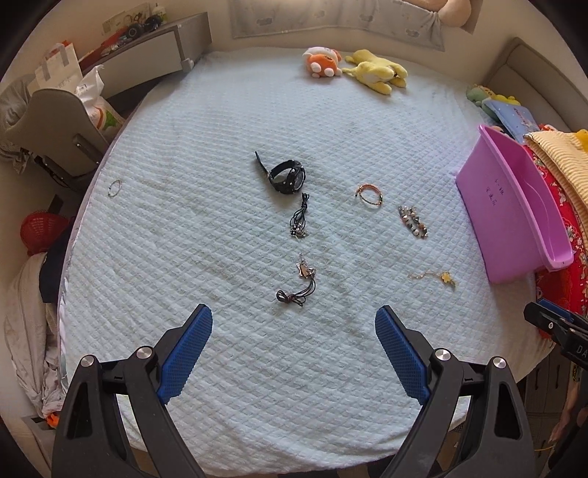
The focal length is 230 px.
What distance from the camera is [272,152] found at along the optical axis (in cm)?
47.1

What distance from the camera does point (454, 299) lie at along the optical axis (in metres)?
0.351

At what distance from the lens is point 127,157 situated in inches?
18.30

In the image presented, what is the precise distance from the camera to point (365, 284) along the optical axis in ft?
1.187

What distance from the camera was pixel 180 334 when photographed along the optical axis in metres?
0.085

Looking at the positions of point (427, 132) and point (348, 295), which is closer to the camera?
point (348, 295)

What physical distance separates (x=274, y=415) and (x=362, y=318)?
0.208m

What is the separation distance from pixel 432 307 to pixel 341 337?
18.2 cm

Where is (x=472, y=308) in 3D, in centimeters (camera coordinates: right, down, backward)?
(36.1, 12.7, -34.0)

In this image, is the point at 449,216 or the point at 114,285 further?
the point at 449,216

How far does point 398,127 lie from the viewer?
0.541 meters

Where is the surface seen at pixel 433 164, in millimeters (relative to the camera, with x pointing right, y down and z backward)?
(370, -216, -488)

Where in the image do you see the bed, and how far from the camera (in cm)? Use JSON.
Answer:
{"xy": [221, 129], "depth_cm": 50.4}

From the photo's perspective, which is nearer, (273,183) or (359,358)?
(359,358)

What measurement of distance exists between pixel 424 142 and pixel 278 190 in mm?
464

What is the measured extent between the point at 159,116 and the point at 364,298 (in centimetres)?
76.4

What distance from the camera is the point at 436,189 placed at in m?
0.456

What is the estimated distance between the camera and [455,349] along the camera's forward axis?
310 millimetres
